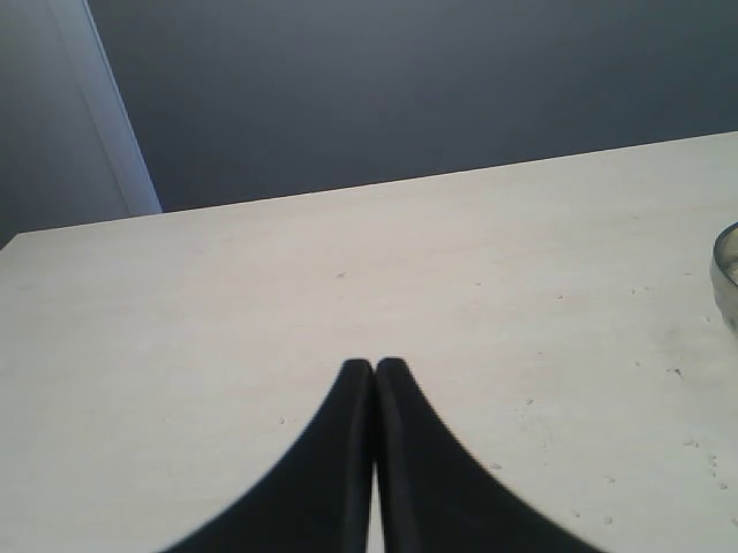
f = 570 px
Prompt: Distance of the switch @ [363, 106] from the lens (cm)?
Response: I can't see the switch here.

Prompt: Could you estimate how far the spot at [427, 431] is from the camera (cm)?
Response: About 8.7 centimeters.

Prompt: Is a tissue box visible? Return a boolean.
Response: false

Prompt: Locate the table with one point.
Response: [461, 254]

